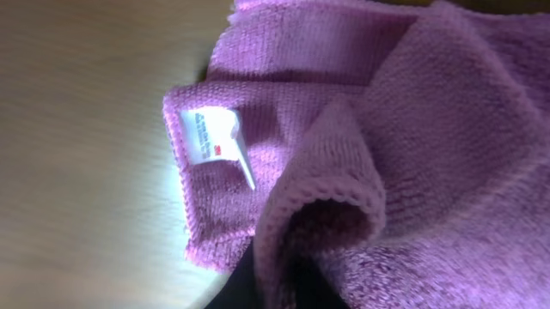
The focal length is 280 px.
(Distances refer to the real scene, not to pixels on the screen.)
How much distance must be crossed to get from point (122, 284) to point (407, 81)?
19.3cm

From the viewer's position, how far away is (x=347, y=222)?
81 mm

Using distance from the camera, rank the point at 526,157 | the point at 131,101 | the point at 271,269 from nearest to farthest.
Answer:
the point at 271,269
the point at 526,157
the point at 131,101

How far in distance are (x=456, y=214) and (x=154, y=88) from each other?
13.1cm

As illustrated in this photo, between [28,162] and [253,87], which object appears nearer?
[253,87]

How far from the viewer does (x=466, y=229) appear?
106 millimetres

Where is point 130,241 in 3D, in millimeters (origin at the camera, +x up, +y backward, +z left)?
(-51, -159, 81)

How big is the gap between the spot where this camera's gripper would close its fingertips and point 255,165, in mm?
35

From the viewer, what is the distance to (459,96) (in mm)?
95

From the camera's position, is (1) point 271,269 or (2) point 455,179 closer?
(1) point 271,269

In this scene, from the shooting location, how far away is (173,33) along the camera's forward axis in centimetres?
11.3

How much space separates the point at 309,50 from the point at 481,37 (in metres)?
0.058

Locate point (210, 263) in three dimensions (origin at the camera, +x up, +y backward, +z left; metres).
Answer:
(-0.046, -0.117, 0.026)

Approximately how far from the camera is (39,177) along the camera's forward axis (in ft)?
0.488

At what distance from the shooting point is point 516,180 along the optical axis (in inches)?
3.85

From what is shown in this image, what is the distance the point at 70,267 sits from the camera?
0.173 m

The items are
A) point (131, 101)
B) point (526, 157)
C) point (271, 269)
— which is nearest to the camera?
point (271, 269)

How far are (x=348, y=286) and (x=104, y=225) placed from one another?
13.4cm

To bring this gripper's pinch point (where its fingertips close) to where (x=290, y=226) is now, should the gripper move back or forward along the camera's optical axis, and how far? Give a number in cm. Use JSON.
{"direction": "back", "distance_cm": 1.8}

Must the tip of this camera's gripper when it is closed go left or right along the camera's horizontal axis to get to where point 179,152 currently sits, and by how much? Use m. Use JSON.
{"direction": "left", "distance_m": 0.036}

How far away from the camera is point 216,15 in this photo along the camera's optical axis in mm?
109

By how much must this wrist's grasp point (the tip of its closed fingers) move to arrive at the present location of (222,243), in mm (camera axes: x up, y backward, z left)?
(-2, -20, 21)

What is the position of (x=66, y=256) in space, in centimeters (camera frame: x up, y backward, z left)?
(-6.3, -16.9, 12.6)

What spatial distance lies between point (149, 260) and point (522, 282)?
17.9 cm

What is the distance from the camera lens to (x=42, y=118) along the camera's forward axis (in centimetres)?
13.5

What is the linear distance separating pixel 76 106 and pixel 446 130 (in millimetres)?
157
